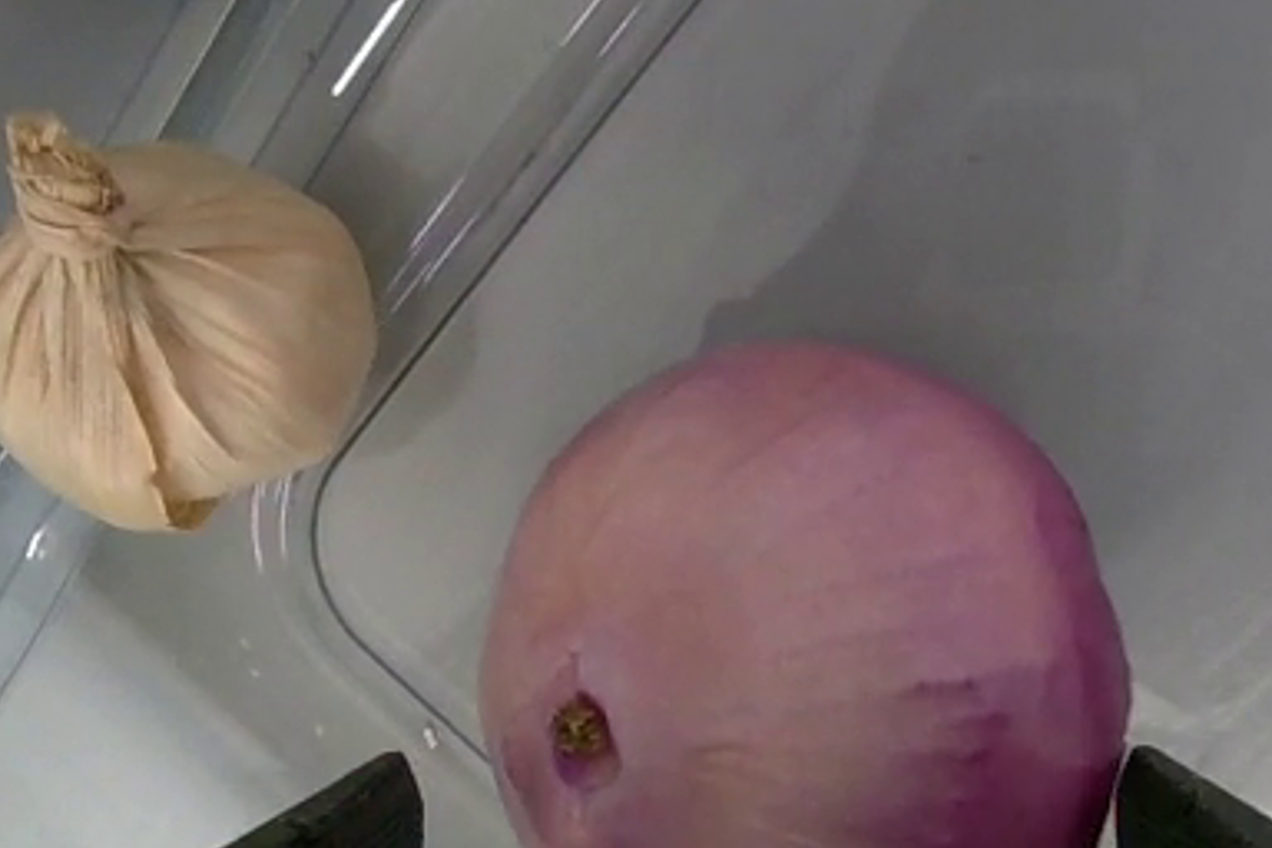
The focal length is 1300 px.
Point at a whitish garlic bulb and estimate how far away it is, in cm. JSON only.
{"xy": [157, 319], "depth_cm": 14.2}
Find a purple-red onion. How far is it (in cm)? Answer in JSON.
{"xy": [803, 700], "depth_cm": 11.6}
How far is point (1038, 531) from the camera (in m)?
0.124
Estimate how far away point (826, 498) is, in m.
0.120
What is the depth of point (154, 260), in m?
0.140
